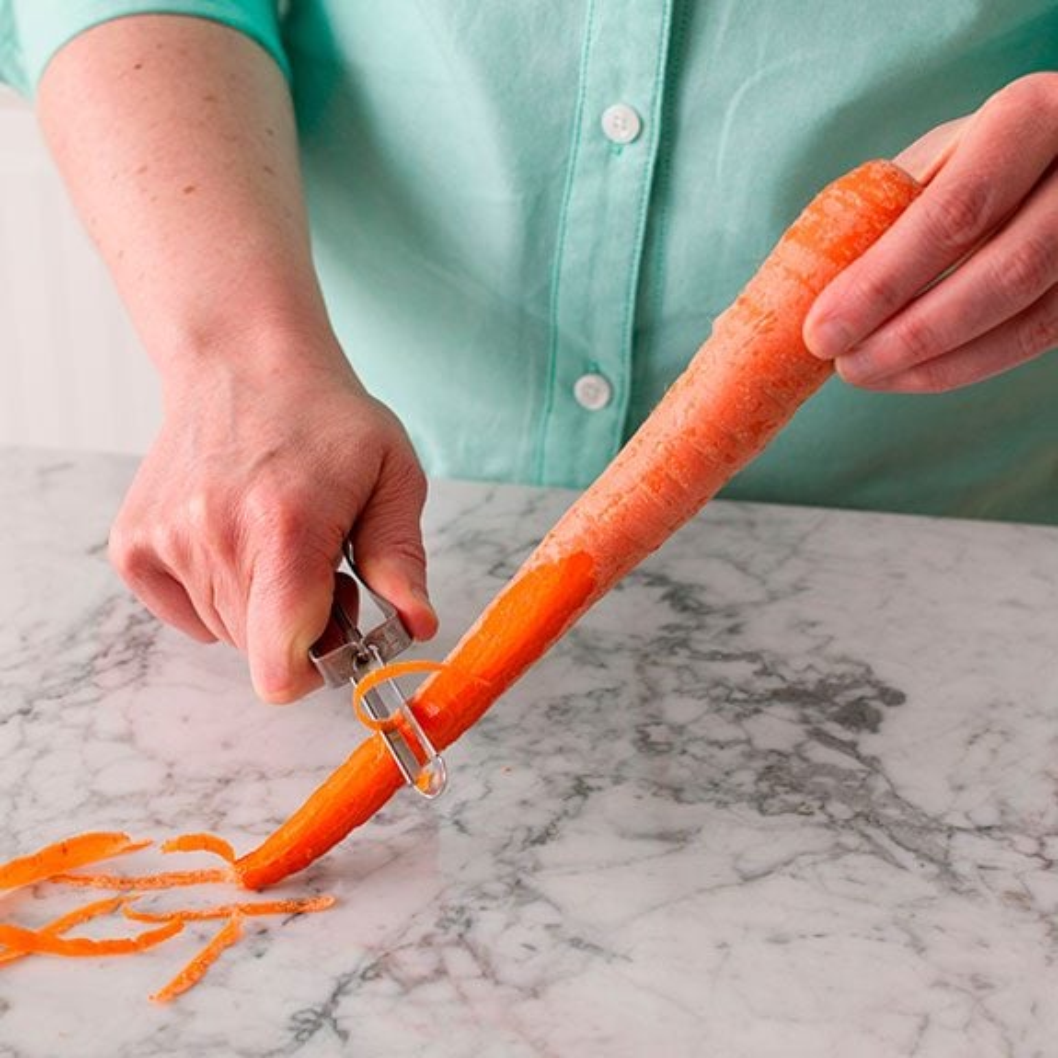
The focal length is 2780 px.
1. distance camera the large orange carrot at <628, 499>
73.7 cm.
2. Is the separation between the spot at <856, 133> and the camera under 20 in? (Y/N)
N.
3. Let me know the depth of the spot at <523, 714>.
74.9 cm.
